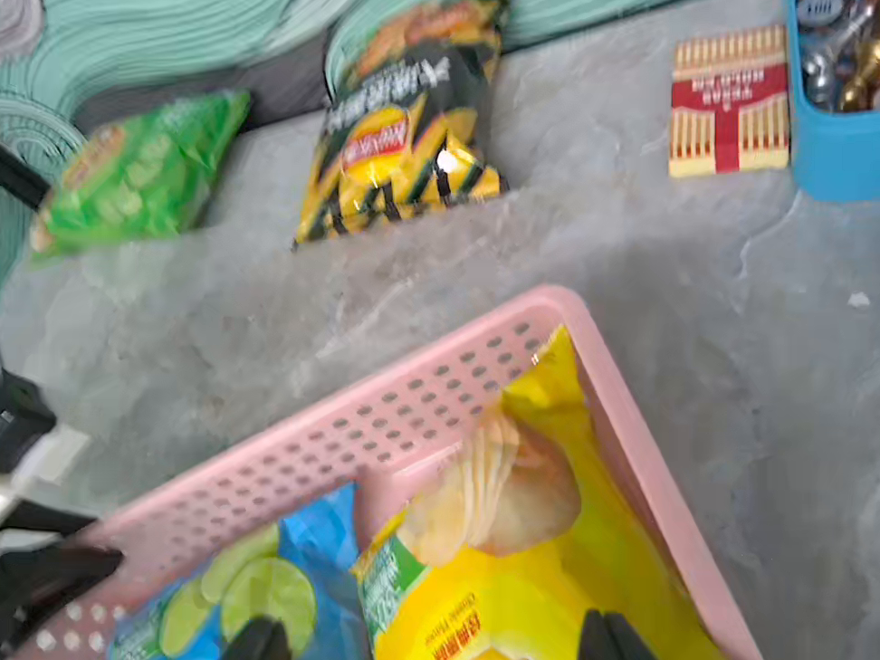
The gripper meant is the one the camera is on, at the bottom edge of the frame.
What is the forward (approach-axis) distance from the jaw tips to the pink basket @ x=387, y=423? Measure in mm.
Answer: Around 213 mm to go.
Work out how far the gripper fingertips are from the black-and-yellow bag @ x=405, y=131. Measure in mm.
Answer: Estimated at 377 mm.
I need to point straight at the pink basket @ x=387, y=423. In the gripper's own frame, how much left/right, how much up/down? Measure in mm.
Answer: Go 22 mm to the left and 120 mm down.
